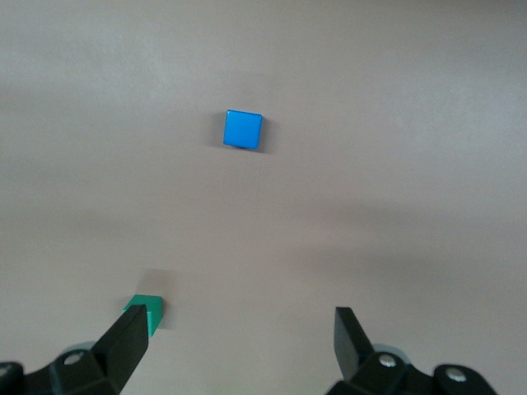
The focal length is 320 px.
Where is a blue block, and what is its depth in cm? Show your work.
Position in the image: (242, 125)
Edges: (225, 127), (259, 132)
Size in the image = √((259 − 225)² + (132 − 127)²) = 34 px
True size ≈ 4.9 cm
Depth = focal length × true size ÷ size in the image = 320 × 4.9 ÷ 34 = 46.1 cm
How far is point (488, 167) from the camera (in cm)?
51.5
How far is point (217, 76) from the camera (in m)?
0.487
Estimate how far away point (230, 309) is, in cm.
57.9
